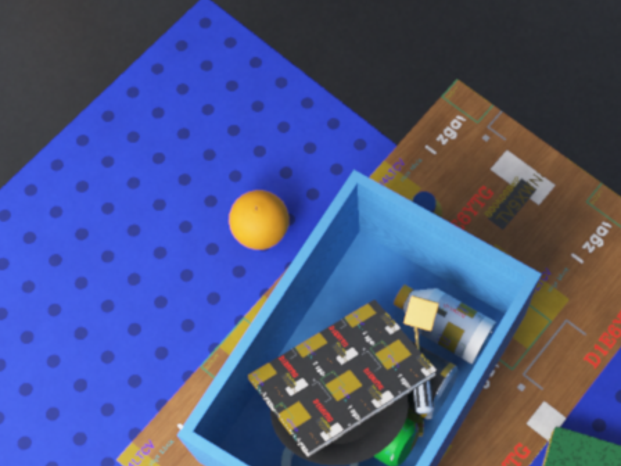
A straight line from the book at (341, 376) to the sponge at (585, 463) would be 1.1ft long.
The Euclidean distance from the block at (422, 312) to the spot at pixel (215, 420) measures 0.9ft.
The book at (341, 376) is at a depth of 4.6ft.
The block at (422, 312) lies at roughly 4.7ft from the camera.
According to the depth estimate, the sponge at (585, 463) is 4.8ft from the camera.
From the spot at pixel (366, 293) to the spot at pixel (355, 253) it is 0.2ft.
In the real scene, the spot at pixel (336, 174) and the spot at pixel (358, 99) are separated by 2.7ft, point to point.
